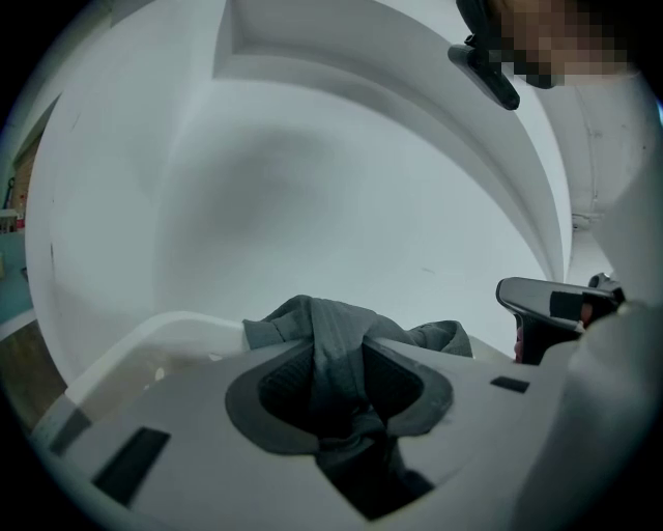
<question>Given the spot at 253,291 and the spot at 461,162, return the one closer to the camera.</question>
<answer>the spot at 253,291</answer>
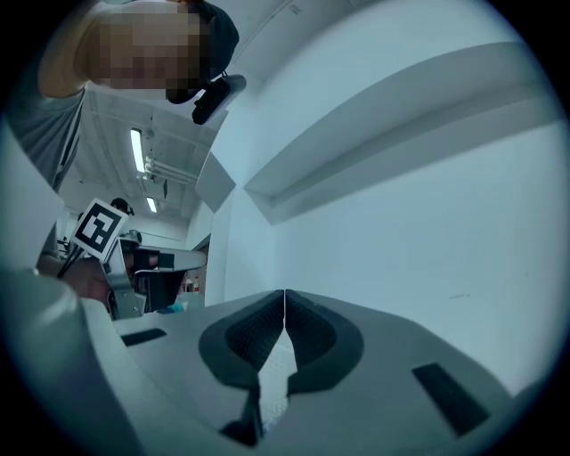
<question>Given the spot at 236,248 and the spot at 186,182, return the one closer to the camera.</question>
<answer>the spot at 236,248</answer>
